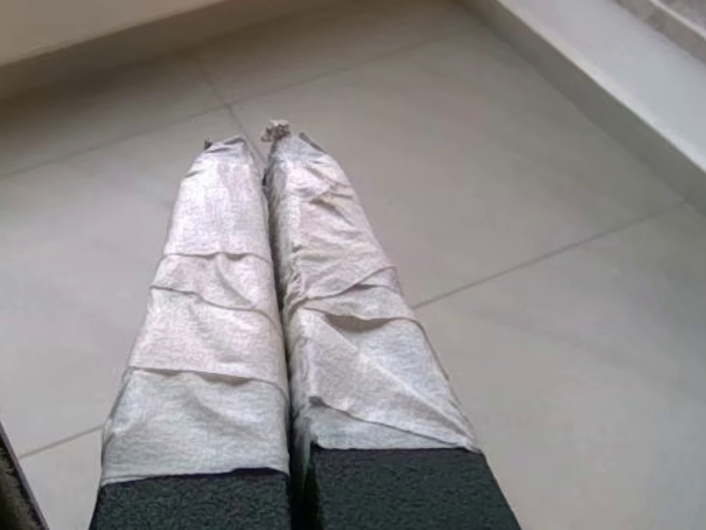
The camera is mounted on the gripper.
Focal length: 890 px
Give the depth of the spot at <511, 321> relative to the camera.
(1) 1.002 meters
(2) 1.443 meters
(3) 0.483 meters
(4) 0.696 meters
2
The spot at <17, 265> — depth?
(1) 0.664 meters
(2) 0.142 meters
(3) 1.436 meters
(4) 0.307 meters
3
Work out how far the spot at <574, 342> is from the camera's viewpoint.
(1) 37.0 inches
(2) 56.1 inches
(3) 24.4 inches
2
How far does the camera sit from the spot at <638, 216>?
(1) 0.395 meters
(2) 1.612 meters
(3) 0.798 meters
2
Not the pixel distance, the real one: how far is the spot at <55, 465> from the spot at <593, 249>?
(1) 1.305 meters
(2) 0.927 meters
2
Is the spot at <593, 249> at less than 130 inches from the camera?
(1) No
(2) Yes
2
